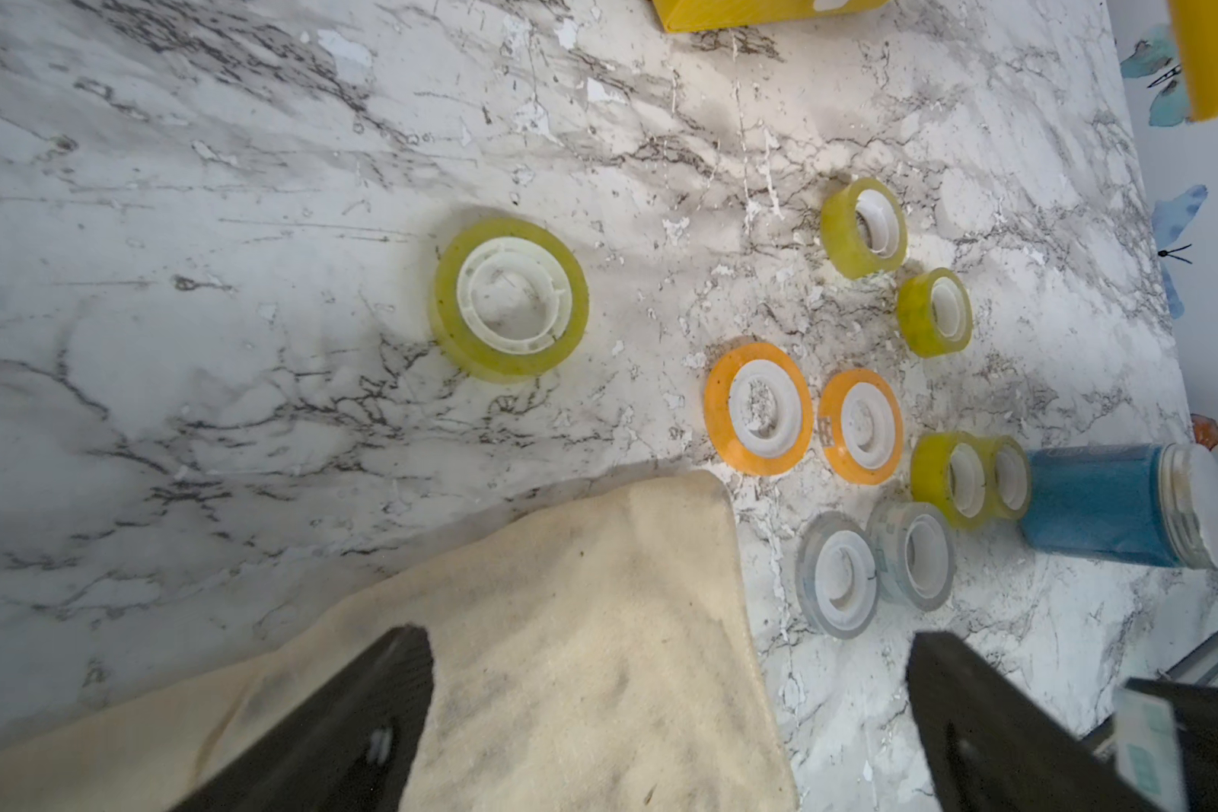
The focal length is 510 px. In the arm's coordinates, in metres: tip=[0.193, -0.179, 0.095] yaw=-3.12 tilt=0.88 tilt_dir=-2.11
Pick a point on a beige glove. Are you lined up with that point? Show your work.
Beige glove: at (562, 612)
Going straight down, the gripper lands at: (536, 594)
Error right in the picture: about 0.010 m
Error up in the picture: about -0.006 m
Picture right, in the arm's axes = (cos(yaw), sin(yaw)) = (cos(-3.12), sin(-3.12)) = (-1.000, -0.022)
Picture up, in the arm's axes = (-sin(yaw), cos(yaw)) = (0.022, -1.000)
Move = error right * picture right + error up * picture up = 0.010 * (-1.000, -0.022) + (-0.006) * (0.022, -1.000) = (-0.010, 0.006) m
Target = tip + move = (0.193, -0.179) + (-0.010, 0.006) = (0.183, -0.173) m
Distance to move = sqrt((-0.010)^2 + 0.006^2) = 0.012 m
Lined up (within 0.02 m)? 0.012 < 0.02, so yes
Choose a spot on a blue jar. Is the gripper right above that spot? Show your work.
Blue jar: at (1118, 503)
Going straight down, the gripper lands at: (536, 594)
Error right in the picture: about 0.307 m
Error up in the picture: about 0.023 m
Picture right, in the arm's axes = (cos(yaw), sin(yaw)) = (cos(-3.12), sin(-3.12)) = (-1.000, -0.022)
Picture up, in the arm's axes = (-sin(yaw), cos(yaw)) = (0.022, -1.000)
Move = error right * picture right + error up * picture up = 0.307 * (-1.000, -0.022) + 0.023 * (0.022, -1.000) = (-0.306, -0.030) m
Target = tip + move = (0.193, -0.179) + (-0.306, -0.030) = (-0.113, -0.209) m
Distance to move = sqrt((-0.306)^2 + (-0.030)^2) = 0.307 m
Lined up (within 0.02 m)? 0.307 >= 0.02, so no
